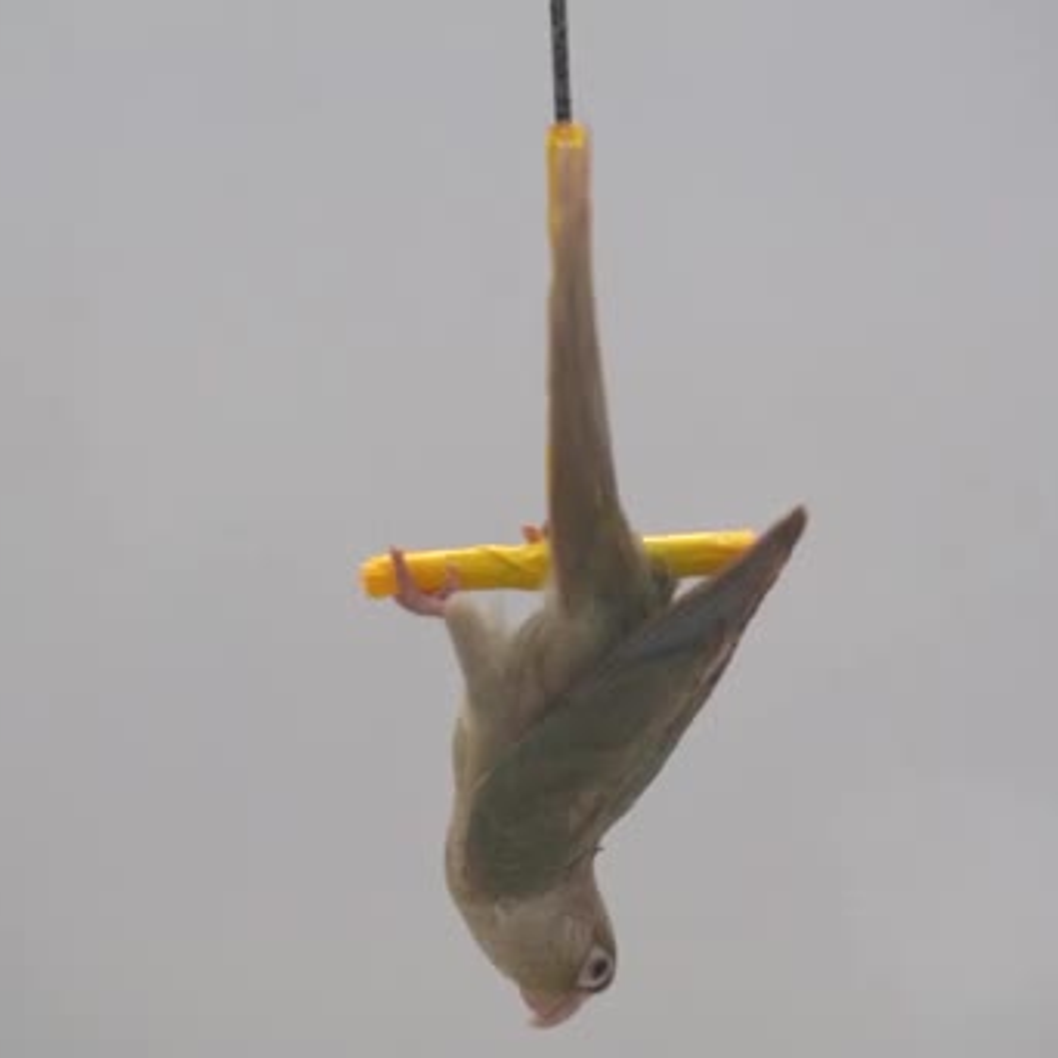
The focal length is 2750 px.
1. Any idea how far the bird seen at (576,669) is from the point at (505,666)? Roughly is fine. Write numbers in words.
Three centimetres
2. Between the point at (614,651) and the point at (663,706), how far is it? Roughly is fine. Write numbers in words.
Two centimetres
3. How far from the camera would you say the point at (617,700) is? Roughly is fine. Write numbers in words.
Seventy-seven centimetres
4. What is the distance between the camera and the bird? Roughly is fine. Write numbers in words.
Seventy-seven centimetres
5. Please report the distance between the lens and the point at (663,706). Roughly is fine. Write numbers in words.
Seventy-seven centimetres
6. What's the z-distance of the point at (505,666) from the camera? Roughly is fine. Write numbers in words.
Seventy-nine centimetres
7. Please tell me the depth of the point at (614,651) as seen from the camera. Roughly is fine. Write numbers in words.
Seventy-seven centimetres
